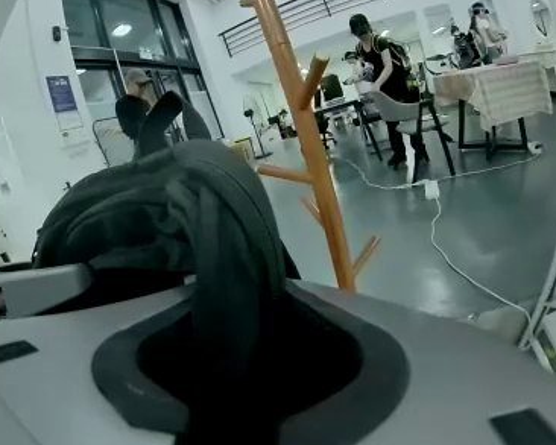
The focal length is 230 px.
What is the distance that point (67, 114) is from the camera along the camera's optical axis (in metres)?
1.718

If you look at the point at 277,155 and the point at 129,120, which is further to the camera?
the point at 277,155

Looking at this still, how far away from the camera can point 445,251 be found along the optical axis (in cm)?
109.4

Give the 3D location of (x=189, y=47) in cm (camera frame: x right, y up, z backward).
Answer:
(-199.1, 388.2, -393.7)

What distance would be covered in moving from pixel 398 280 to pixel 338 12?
234.14 inches

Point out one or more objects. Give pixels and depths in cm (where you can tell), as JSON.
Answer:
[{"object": "coat rack", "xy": [287, 66], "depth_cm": 26.0}, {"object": "backpack", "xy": [143, 217]}]

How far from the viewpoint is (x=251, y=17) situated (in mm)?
4275

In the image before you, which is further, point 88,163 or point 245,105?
point 245,105

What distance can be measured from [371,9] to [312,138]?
625.1 cm

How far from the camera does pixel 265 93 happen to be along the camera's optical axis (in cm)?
556.0

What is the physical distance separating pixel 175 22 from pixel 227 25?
1533 millimetres

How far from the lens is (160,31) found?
3195 mm

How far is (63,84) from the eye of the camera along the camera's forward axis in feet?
5.251

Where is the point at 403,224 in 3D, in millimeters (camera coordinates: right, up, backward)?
(802, -34, -1416)

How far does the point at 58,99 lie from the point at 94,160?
81.9 centimetres

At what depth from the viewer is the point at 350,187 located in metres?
2.141

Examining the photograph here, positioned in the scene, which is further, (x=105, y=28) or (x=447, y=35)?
(x=447, y=35)

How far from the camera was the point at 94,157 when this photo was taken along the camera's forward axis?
6.817ft
